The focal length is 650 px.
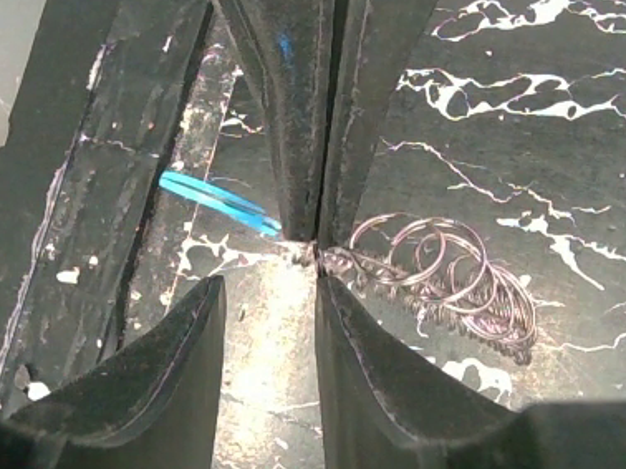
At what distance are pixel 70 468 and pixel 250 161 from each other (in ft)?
1.180

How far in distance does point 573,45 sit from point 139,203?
0.277 metres

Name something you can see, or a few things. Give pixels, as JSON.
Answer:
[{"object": "keyring", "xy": [441, 275]}]

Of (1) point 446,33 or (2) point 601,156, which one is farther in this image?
(1) point 446,33

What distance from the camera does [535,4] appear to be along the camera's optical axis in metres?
0.377

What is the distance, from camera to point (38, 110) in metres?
0.432

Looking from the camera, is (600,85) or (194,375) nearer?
(194,375)

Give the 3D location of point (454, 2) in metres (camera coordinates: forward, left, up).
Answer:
(0.387, -0.084, 0.138)

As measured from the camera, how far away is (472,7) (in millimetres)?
384

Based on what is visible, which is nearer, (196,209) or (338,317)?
(338,317)

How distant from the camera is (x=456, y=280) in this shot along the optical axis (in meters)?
0.367

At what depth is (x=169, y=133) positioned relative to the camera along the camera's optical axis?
1.366ft

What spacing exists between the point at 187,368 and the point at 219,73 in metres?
0.348

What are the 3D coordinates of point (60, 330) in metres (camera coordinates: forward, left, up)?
(0.413, 0.163, -0.062)

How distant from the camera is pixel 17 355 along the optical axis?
0.415m

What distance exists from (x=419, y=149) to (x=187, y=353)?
0.301 metres

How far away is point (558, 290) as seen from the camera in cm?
35.7

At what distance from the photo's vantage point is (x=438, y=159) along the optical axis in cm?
37.8
